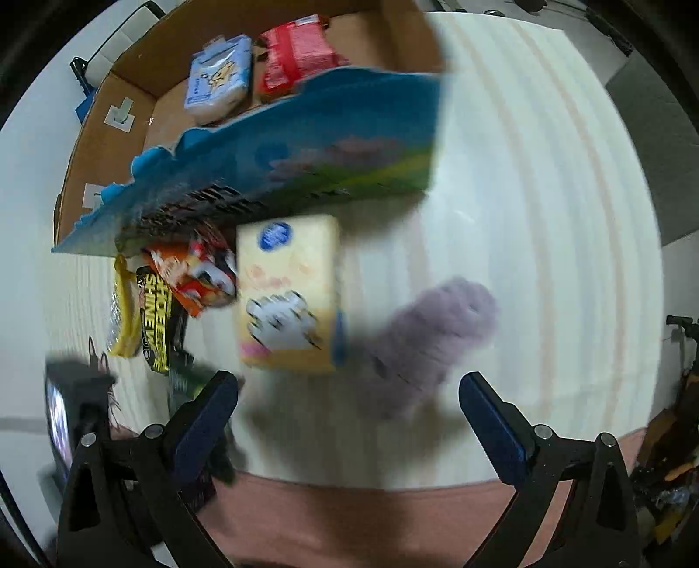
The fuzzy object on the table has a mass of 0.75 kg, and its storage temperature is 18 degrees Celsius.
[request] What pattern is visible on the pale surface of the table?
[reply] Faint stripes
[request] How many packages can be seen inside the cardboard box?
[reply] Two
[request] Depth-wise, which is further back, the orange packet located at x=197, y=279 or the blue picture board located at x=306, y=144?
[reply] orange packet
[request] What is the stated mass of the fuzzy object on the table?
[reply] The stated mass of the fuzzy object is 0.75 kg.
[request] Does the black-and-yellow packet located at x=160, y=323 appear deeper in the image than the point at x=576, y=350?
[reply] Yes
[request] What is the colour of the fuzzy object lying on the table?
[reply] Light purple
